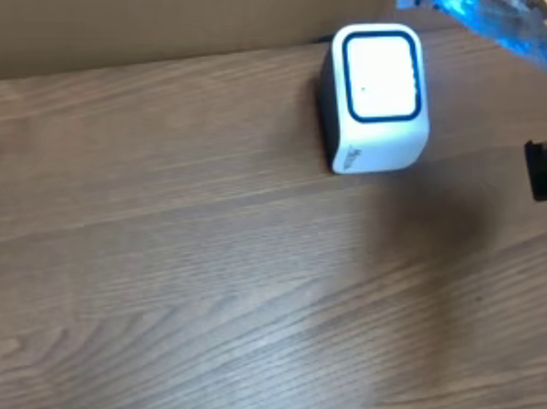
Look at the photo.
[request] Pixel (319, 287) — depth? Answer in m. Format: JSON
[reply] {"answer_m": 0.552}
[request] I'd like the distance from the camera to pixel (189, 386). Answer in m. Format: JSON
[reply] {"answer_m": 0.500}
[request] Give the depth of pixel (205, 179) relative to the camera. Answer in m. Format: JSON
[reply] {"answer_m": 0.576}
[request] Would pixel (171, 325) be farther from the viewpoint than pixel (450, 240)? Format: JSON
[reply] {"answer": false}
